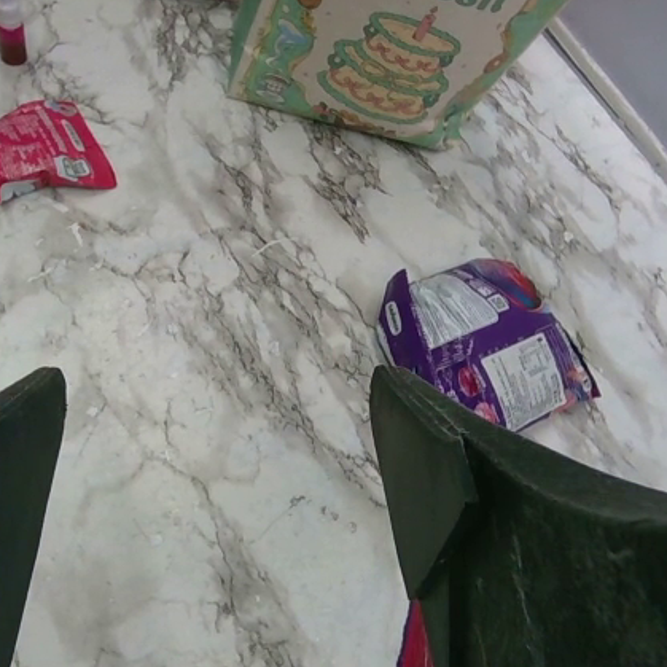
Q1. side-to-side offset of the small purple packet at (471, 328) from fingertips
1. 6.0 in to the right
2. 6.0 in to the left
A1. 1

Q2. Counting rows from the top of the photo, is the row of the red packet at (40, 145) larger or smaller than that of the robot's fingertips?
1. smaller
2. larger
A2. 1

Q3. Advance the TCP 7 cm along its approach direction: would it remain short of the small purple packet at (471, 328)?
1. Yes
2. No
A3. 1

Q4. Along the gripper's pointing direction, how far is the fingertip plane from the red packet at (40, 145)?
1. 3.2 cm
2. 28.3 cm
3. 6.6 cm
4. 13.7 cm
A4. 2

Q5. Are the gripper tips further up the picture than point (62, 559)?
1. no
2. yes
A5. 2

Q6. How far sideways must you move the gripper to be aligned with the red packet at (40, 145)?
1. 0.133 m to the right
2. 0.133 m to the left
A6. 2

